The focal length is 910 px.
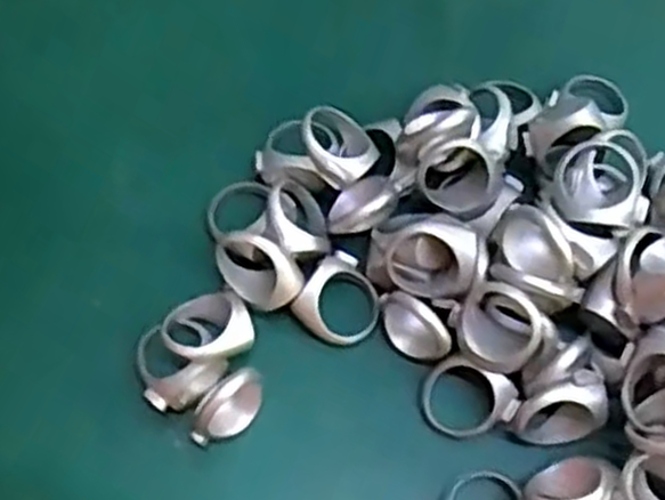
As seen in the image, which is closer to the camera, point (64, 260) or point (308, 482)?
point (308, 482)

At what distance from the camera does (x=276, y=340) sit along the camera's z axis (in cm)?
23.3

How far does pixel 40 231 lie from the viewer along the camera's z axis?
253 mm

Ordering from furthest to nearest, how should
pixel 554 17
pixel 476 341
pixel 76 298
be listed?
pixel 554 17 > pixel 76 298 > pixel 476 341

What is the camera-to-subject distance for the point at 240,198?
0.814ft

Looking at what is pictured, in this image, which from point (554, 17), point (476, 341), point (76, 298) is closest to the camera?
point (476, 341)

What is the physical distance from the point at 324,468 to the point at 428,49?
126 mm

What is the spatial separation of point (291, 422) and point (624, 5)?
6.52 inches

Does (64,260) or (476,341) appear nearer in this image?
(476,341)

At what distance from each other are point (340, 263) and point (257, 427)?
0.047 meters

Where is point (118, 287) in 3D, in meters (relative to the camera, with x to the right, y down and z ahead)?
(-0.058, 0.010, 0.246)

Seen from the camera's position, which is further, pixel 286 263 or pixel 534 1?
pixel 534 1

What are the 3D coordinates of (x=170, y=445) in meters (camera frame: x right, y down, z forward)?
(-0.041, 0.050, 0.229)

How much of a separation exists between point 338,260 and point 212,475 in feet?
0.207

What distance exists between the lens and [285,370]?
9.14 inches

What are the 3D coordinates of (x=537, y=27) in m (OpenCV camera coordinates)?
(0.062, -0.067, 0.278)

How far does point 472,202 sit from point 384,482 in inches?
2.97

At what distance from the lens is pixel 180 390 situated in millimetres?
225

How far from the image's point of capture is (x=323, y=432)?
0.754 ft

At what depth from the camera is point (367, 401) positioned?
233 millimetres

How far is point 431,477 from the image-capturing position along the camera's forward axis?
0.740 feet

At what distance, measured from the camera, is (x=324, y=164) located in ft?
0.780

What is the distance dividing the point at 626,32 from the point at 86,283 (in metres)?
0.179
